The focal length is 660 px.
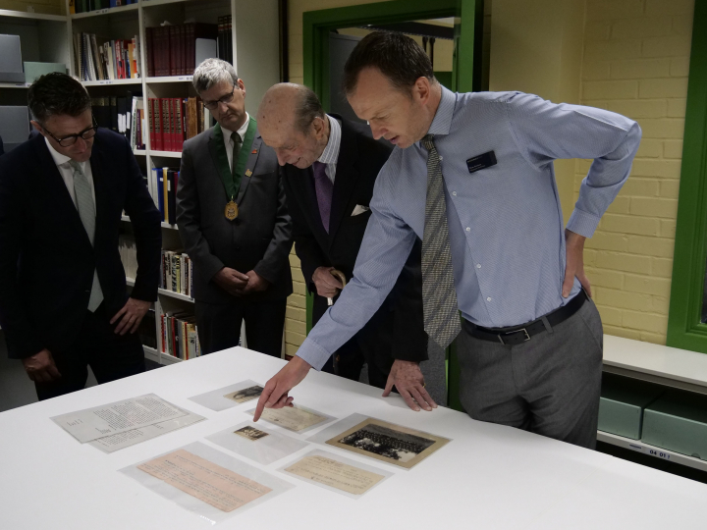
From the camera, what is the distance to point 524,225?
1.55 metres

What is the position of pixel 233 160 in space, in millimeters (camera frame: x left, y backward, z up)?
(553, -3030, 481)

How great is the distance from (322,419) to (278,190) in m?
1.52

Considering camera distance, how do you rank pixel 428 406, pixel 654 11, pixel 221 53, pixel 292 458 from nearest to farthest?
1. pixel 292 458
2. pixel 428 406
3. pixel 654 11
4. pixel 221 53

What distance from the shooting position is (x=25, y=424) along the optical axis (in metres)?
1.62

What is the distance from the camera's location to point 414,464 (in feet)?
4.58

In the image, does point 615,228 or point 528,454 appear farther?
point 615,228

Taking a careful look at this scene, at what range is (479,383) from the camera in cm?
168

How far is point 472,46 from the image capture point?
2010 millimetres

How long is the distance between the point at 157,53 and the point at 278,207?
1940 millimetres

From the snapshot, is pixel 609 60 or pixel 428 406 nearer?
pixel 428 406

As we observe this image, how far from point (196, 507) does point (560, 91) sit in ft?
8.25

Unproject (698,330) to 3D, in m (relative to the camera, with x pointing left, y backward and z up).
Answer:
(-1.59, -3.05, -0.30)

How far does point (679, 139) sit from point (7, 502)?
2881mm

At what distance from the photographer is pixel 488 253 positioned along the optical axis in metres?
1.58

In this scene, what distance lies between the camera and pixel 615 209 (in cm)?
316

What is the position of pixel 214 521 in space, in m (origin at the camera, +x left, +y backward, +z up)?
(0.25, -1.19, -0.47)

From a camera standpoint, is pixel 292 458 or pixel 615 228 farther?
pixel 615 228

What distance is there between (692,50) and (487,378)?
2.02m

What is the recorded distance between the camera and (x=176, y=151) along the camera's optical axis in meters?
4.26

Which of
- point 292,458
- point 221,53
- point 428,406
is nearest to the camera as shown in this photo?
point 292,458

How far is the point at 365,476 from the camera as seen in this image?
1351 mm

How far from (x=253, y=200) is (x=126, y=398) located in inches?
52.5
